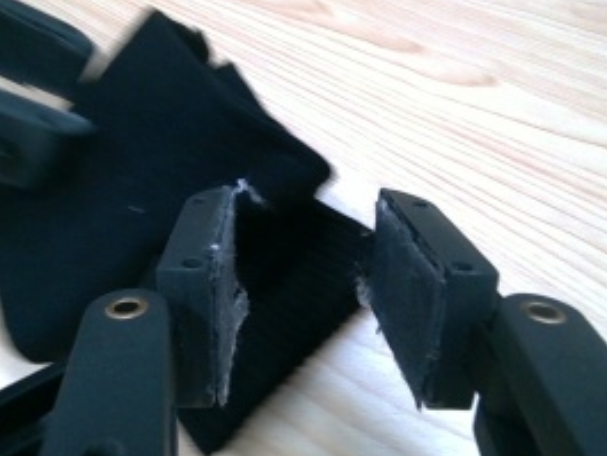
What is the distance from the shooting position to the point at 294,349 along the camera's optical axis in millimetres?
140

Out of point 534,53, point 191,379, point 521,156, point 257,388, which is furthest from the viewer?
point 534,53

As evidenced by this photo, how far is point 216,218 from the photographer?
8.7cm

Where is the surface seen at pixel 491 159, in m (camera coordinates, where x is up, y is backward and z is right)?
(0.024, -0.181, 0.066)

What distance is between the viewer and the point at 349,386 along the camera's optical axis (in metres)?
0.139

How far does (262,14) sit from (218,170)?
0.427 feet

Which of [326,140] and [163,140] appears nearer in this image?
[163,140]

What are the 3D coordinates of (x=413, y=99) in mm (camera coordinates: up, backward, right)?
(50, -196, 42)

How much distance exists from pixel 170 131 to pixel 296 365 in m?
0.075

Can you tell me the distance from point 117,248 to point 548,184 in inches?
5.56

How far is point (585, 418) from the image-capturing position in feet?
0.179

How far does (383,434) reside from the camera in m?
0.133

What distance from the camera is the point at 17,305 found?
141 mm

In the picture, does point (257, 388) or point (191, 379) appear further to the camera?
point (257, 388)

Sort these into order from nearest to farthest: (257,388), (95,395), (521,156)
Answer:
(95,395) < (257,388) < (521,156)

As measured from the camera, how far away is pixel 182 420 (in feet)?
0.401

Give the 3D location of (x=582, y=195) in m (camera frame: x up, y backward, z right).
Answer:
(0.011, -0.172, 0.093)

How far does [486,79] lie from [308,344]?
0.429ft

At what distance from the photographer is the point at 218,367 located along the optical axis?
0.254ft

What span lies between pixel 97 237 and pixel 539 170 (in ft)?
0.483

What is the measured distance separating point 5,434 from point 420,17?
0.220 meters

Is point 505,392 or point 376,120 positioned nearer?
point 505,392

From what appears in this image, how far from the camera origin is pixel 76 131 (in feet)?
0.383
